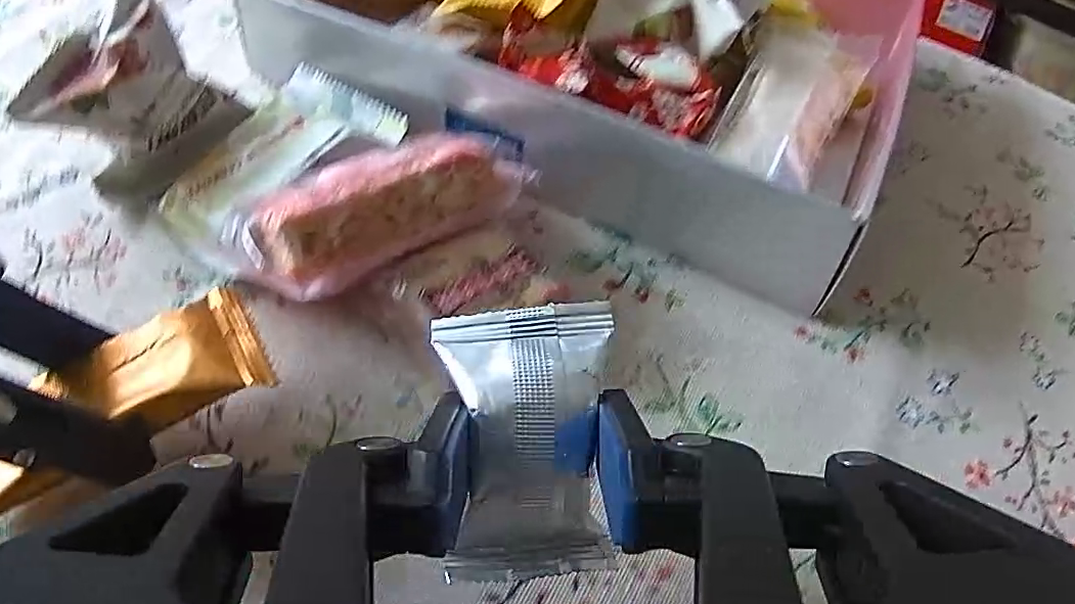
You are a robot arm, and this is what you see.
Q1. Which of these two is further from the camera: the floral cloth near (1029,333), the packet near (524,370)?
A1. Of the floral cloth near (1029,333) and the packet near (524,370), the one with the larger depth is the floral cloth.

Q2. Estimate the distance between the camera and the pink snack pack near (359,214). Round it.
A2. From the viewpoint of this photo, the pink snack pack near (359,214) is 21 cm away.

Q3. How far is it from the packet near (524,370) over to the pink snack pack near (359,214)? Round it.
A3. The direct distance between the packet near (524,370) and the pink snack pack near (359,214) works out to 9 cm.

